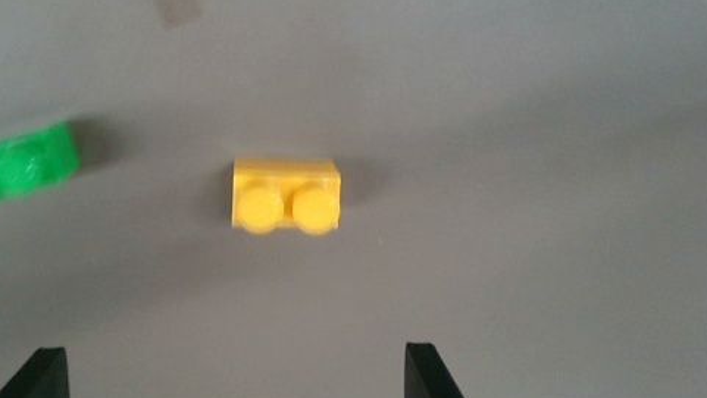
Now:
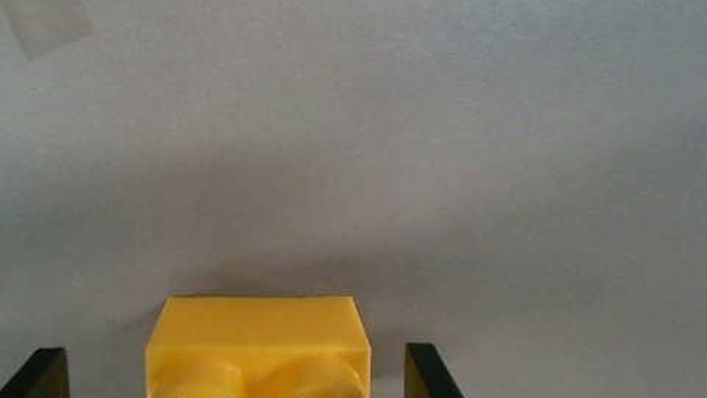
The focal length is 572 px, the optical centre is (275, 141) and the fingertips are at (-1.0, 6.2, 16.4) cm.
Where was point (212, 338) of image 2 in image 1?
[263, 173]
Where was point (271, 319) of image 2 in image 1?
[291, 167]
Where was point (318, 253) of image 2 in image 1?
[315, 137]
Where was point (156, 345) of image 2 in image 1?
[237, 174]
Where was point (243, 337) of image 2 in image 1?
[278, 173]
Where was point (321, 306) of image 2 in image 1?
[316, 163]
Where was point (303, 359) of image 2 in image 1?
[308, 182]
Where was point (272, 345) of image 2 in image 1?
[292, 176]
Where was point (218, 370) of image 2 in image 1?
[267, 185]
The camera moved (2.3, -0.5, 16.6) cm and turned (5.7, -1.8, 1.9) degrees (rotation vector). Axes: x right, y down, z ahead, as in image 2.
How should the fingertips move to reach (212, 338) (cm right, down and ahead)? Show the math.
Same point in image 1: (263, 173)
Lens distortion: small
Without the rotation = (263, 173) rotated by (-5.7, 1.8, -1.9) degrees = (283, 231)
Shift in y = 231 - 338 = -107 px
Pixels from centre = 231 - 141 = 90 px
Depth = (focal length * move down - pixels from centre * move ahead) / shift = (572 * (-0.5) - 90 * 16.6) / (-107) = (-286 - 1494) / (-107) = -1780 / (-107) = 16.6 cm
Right of the camera = (x - centre x) * depth / focal length = (212 - 275) * 16.6 / 572 = -1.8 cm
Down from the camera = (y - centre y) * depth / focal length = (338 - 141) * 16.6 / 572 = 5.7 cm
Offset = (right, down, depth) - fingertips = (-1.8, 5.7, 16.6) - (-1.0, 6.2, 16.4) = (-0.8, -0.5, 0.2) cm
Between the fingers? yes
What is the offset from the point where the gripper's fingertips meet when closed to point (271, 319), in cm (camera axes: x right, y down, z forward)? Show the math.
Same point in image 1: (291, 167)
Lens distortion: small
Without the rotation = (291, 167) rotated by (-5.7, 1.8, -1.9) degrees = (311, 224)
Shift in y = 224 - 319 = -95 px
Pixels from centre = 224 - 141 = 83 px
Depth = (focal length * move down - pixels from centre * move ahead) / shift = (572 * (-0.5) - 83 * 16.6) / (-95) = (-286 - 1377.8) / (-95) = -1663.8 / (-95) = 17.5 cm
Right of the camera = (x - centre x) * depth / focal length = (271 - 275) * 17.5 / 572 = -0.1 cm
Down from the camera = (y - centre y) * depth / focal length = (319 - 141) * 17.5 / 572 = 5.4 cm
Offset = (right, down, depth) - fingertips = (-0.1, 5.4, 17.5) - (-1.0, 6.2, 16.4) = (0.9, -0.8, 1.1) cm
Between the fingers? maybe
